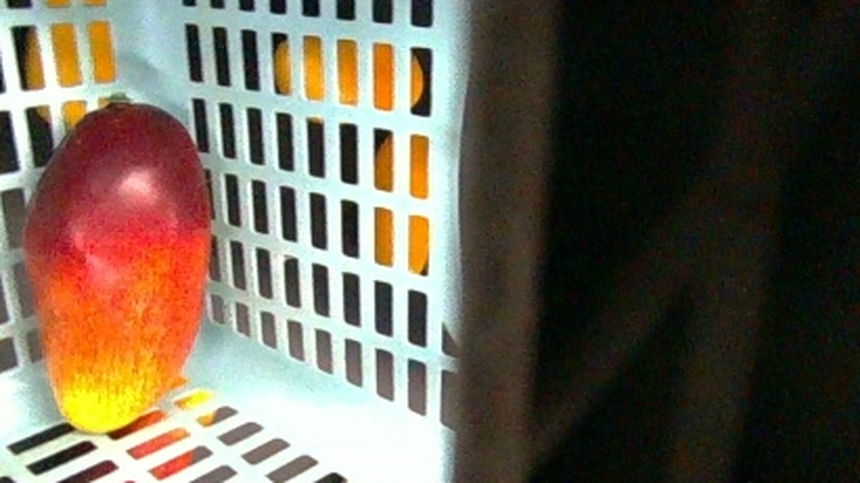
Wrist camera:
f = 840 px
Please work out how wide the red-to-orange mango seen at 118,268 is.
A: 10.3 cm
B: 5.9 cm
B: 5.9 cm

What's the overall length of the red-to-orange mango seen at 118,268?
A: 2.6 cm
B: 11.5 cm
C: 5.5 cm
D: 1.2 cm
B: 11.5 cm

